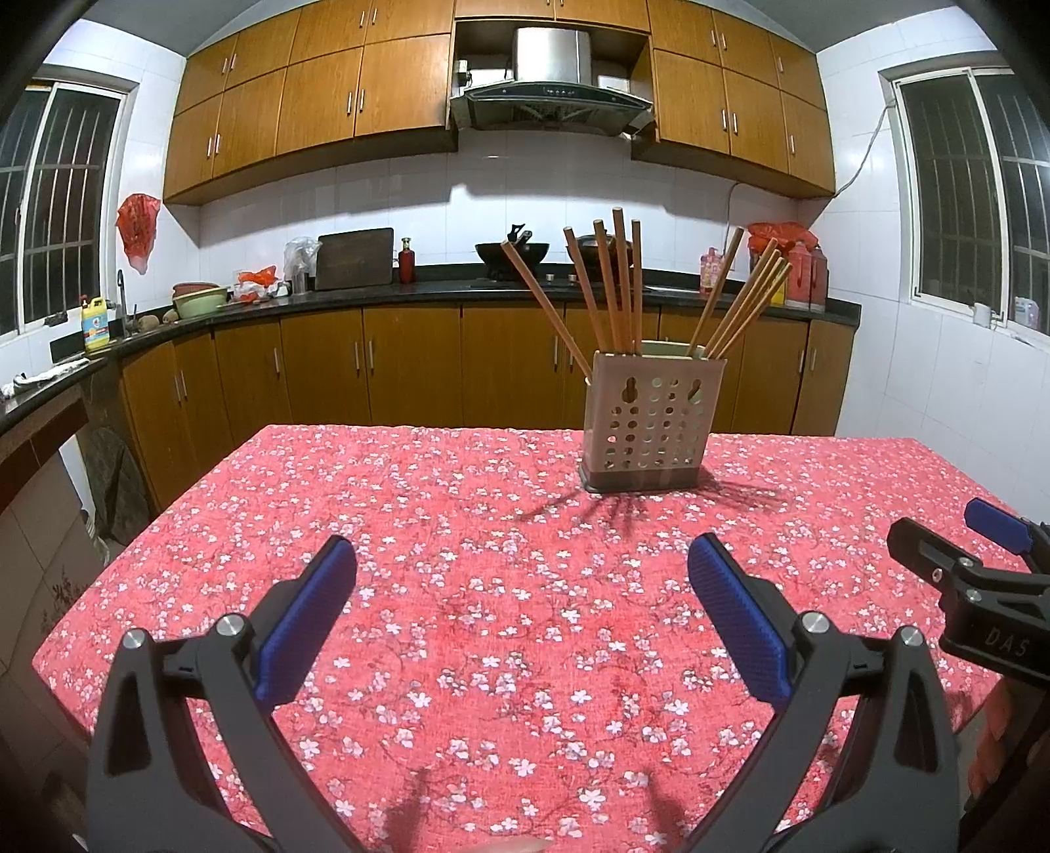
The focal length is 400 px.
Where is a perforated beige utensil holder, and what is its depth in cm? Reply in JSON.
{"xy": [650, 404], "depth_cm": 36.9}
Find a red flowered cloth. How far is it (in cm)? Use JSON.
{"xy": [523, 665], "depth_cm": 21.4}
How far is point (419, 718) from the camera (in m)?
0.173
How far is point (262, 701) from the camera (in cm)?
5.0
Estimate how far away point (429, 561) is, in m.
0.299
